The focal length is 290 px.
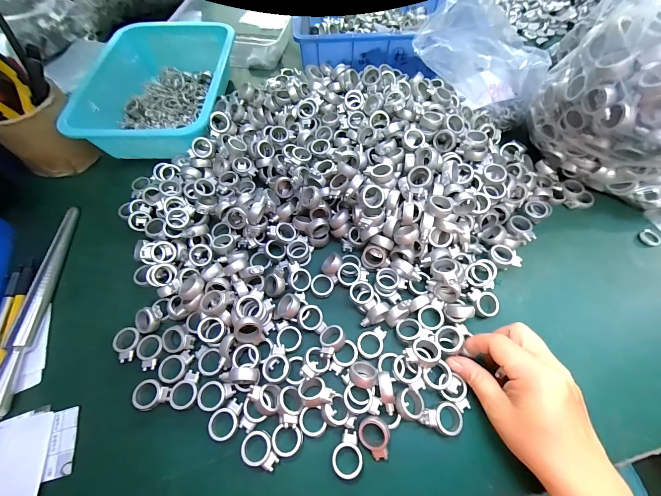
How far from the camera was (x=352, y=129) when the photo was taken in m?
0.397

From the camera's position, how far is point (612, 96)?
26.5 centimetres

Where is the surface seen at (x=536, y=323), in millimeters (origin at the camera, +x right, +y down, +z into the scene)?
(218, 80, 308)

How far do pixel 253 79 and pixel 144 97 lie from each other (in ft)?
0.618

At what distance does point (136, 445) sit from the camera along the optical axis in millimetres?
266

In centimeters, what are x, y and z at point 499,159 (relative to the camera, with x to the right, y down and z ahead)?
(21.8, -11.4, 37.7)

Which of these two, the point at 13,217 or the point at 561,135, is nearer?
the point at 561,135

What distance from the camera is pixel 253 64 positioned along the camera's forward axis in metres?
0.538

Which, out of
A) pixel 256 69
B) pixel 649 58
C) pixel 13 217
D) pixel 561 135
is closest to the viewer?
pixel 649 58

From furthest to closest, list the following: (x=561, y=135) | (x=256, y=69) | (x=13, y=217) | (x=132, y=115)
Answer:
(x=256, y=69)
(x=132, y=115)
(x=13, y=217)
(x=561, y=135)

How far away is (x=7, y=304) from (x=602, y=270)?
0.679 m

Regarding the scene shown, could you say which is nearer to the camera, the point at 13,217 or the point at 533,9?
the point at 13,217

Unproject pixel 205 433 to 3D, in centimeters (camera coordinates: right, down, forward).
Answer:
(-11.2, 16.7, 26.3)

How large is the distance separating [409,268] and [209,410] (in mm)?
237

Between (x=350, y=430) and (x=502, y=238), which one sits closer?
(x=350, y=430)

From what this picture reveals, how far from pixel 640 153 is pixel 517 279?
16.2cm

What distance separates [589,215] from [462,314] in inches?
9.35

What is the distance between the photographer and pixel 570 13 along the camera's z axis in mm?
578

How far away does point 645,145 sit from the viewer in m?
0.272

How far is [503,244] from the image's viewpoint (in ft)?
1.101

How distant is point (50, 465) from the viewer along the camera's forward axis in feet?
0.864

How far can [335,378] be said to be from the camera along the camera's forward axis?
286 millimetres

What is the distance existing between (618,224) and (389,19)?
0.475 meters
